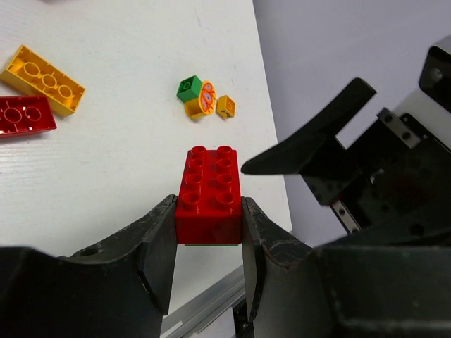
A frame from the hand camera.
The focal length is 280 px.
Side to side, the width of the green brick @ x=190, y=87 is about 0.044 metres.
The estimated depth of the green brick @ x=190, y=87 from the camera is 0.431 metres.
